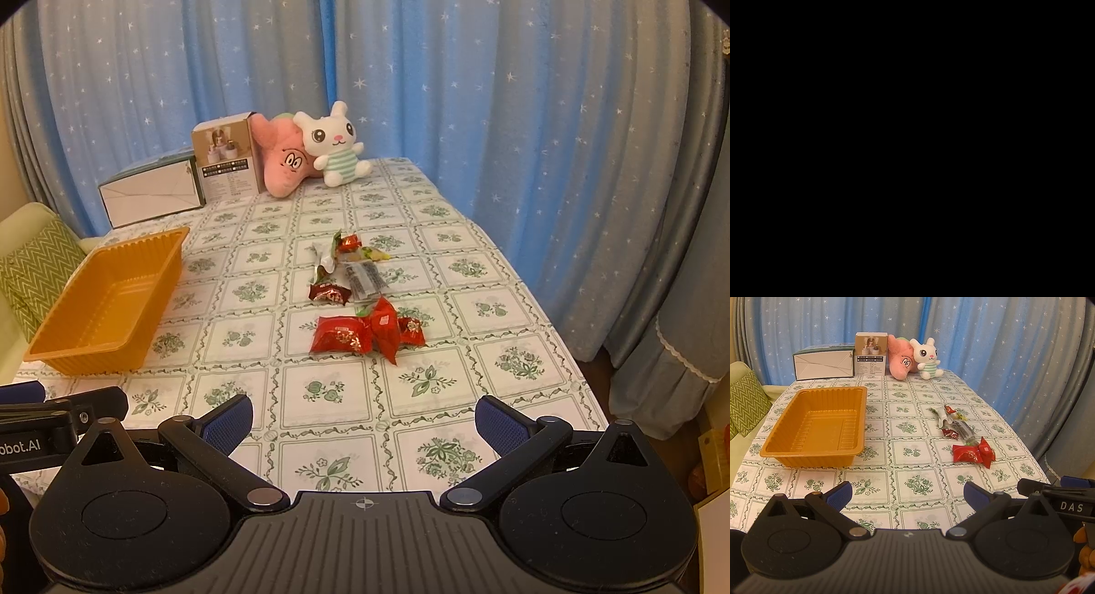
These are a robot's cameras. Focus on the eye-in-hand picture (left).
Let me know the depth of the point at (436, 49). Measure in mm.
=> Approximately 690 mm.
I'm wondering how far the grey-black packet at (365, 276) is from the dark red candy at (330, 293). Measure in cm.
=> My estimate is 4.9 cm.
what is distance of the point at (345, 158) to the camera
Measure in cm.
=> I'd estimate 67.8 cm.
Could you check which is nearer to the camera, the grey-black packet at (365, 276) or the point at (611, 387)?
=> The grey-black packet at (365, 276) is closer to the camera.
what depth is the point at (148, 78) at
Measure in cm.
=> Its depth is about 73.5 cm.
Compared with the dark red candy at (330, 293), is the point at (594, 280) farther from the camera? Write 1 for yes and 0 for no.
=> 1
